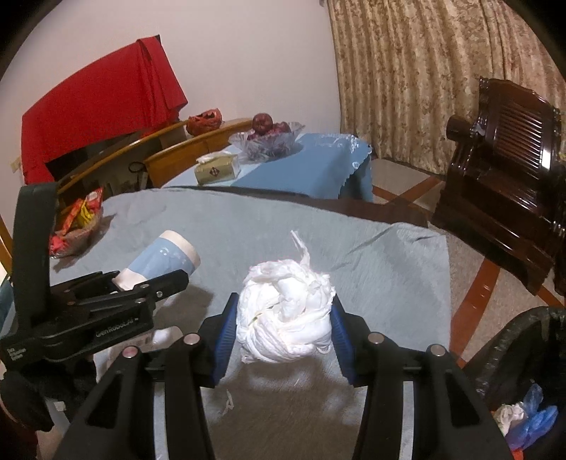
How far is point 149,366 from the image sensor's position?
0.062 m

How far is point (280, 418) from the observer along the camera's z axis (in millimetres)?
138

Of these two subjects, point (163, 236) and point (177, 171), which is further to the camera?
point (177, 171)

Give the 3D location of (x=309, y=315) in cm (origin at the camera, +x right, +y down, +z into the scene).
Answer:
(1.2, 3.5, 9.8)

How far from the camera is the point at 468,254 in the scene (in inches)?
31.91

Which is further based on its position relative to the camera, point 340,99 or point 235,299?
point 340,99

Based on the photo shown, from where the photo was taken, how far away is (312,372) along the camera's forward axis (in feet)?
0.552

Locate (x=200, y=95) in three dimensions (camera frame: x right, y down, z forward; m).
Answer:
(-0.637, -1.127, 1.318)

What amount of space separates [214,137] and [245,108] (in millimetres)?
617

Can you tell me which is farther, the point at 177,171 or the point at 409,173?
the point at 409,173

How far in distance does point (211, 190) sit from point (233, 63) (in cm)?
154.3

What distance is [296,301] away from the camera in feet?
0.326

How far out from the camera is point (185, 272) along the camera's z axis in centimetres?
17.1

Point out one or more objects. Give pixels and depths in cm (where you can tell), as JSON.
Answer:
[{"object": "snack basket", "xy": [76, 226]}, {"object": "black trash bag", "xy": [523, 371]}, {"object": "crumpled white tissue wad", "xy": [283, 301], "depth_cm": 10.2}]

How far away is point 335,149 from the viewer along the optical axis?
0.680 metres

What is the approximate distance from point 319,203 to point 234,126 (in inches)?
45.28

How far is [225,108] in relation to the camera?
1486 mm

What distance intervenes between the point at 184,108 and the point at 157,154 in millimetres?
546
